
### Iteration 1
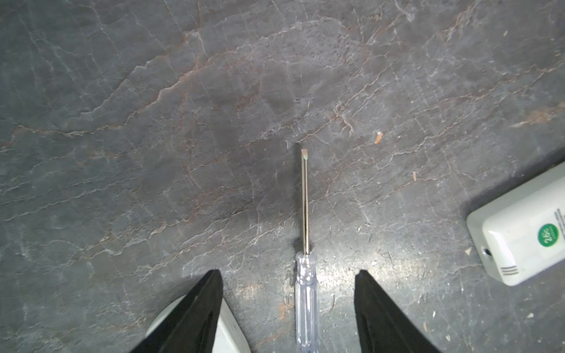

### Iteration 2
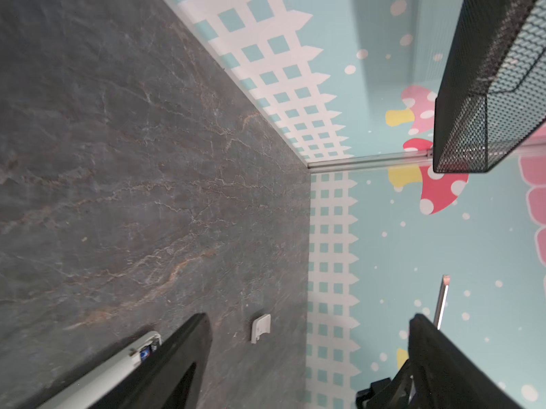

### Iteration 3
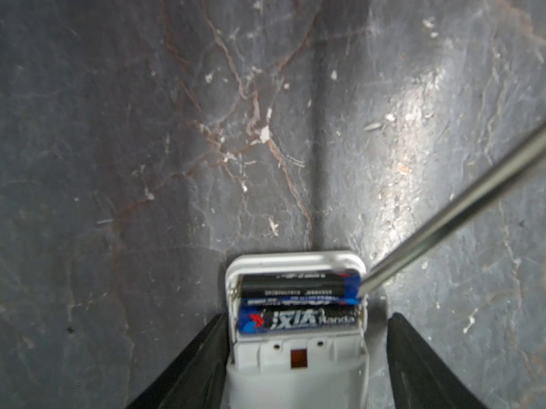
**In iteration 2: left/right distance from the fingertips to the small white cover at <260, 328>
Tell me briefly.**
8.4 centimeters left, approximately.

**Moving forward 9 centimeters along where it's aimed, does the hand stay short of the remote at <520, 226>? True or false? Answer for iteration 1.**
false

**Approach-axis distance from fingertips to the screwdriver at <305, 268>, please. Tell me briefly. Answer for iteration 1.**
3.3 centimeters or so.

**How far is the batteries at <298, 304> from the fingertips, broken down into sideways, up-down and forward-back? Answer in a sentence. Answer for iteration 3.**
It's 0.2 centimeters left, 1.9 centimeters up and 0.4 centimeters back.

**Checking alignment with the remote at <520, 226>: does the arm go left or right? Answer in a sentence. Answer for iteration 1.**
Pretty sure it's right.

